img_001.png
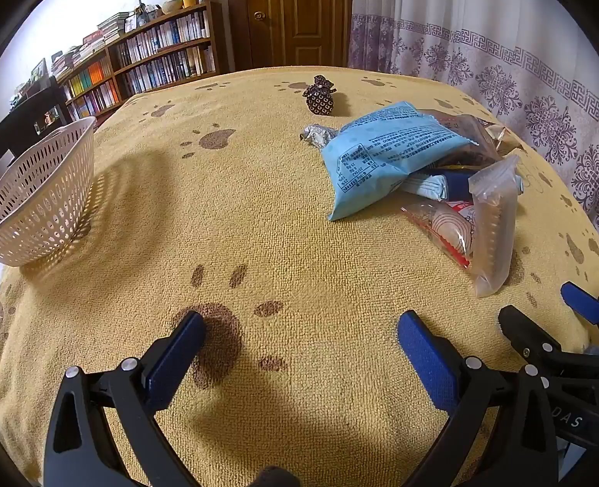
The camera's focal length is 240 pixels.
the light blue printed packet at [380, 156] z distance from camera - 0.13 m
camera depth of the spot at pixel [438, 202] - 0.13 m
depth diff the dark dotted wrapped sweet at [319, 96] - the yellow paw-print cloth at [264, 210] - 0.07 m
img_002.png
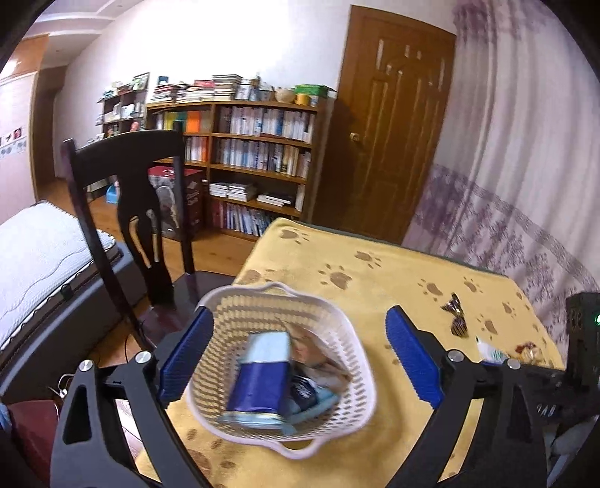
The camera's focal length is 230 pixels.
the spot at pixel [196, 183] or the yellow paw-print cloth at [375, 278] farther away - the spot at pixel [196, 183]
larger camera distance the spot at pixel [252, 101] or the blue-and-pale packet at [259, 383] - the spot at pixel [252, 101]
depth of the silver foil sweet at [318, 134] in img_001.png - 0.19 m
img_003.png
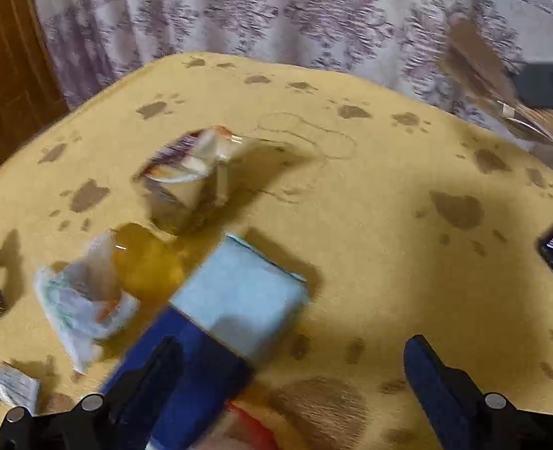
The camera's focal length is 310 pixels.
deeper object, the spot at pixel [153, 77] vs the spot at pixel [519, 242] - the spot at pixel [153, 77]
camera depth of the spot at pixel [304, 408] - 0.12 m
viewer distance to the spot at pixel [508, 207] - 0.18 m
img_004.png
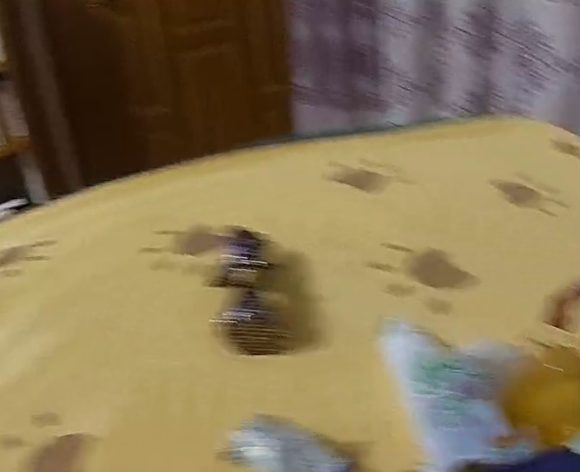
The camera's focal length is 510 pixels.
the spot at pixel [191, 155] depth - 1.75 m
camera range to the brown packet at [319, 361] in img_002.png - 0.19 m
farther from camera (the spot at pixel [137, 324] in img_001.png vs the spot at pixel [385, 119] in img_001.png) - the spot at pixel [385, 119] in img_001.png
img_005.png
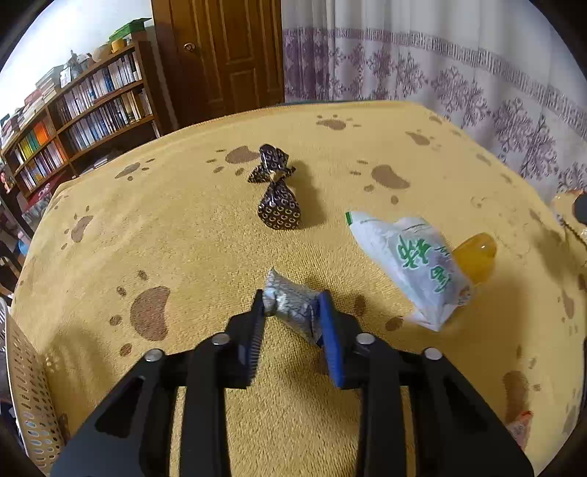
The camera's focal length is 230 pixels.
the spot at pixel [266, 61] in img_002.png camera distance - 1.36 m
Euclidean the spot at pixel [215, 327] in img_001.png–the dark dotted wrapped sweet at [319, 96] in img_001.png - 0.25 m
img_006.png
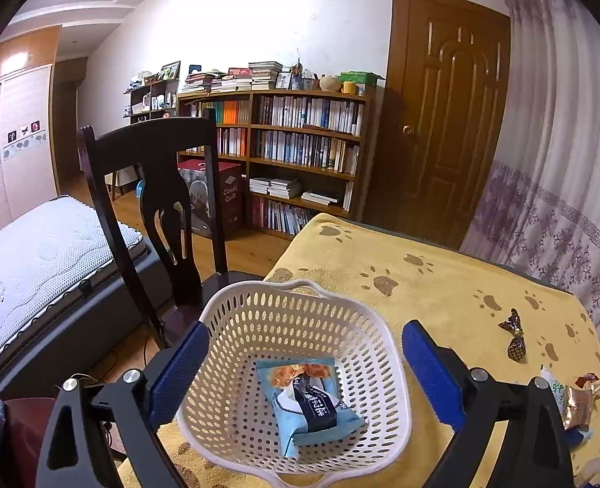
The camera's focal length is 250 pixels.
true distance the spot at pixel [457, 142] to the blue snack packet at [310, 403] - 1.73 m
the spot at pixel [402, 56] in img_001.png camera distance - 0.74 m
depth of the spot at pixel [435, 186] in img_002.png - 1.28 m
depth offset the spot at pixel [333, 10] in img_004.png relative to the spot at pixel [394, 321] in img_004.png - 0.99 m
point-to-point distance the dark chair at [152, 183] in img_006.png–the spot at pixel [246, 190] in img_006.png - 1.37 m
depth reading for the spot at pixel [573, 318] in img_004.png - 0.20 m
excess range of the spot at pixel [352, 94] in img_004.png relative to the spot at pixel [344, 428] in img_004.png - 1.14 m
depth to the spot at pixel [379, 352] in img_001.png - 0.10 m
